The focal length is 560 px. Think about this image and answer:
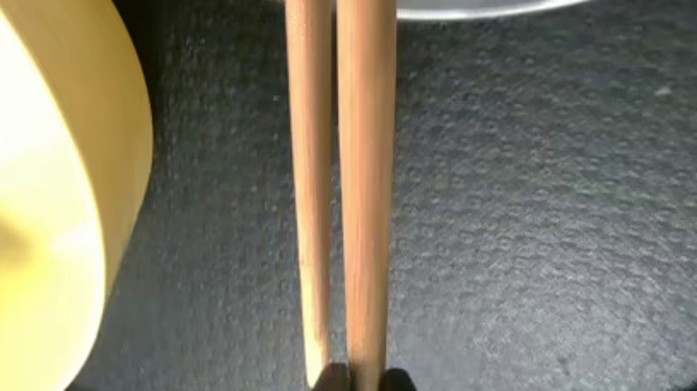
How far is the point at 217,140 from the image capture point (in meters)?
0.128

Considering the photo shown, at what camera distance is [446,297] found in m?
0.141

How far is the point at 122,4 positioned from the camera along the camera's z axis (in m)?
0.116

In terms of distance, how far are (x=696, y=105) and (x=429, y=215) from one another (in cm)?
6.0

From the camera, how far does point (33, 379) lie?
10.9 centimetres

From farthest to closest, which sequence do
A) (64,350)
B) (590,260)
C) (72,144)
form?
(590,260), (64,350), (72,144)

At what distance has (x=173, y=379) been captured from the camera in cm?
16.9

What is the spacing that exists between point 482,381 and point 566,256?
0.046 m

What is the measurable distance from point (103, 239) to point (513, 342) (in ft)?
0.347

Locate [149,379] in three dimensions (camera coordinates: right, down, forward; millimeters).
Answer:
(-60, 56, 170)

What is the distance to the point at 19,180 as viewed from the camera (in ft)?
0.450

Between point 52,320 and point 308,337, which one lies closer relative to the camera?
point 52,320

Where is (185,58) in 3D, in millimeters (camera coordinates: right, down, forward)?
(-35, -29, 120)

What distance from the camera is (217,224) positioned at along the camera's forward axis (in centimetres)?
13.9

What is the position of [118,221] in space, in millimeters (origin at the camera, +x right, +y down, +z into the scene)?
(-38, 4, 92)

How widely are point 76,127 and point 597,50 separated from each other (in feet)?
0.309

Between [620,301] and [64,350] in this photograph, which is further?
[620,301]

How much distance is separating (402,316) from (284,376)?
42 mm

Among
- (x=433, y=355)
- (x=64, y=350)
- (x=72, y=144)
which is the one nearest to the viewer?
(x=72, y=144)

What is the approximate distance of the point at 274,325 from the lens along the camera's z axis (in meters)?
0.153

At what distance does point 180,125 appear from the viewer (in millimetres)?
127

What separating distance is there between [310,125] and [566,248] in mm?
67

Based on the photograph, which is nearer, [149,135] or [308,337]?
[149,135]
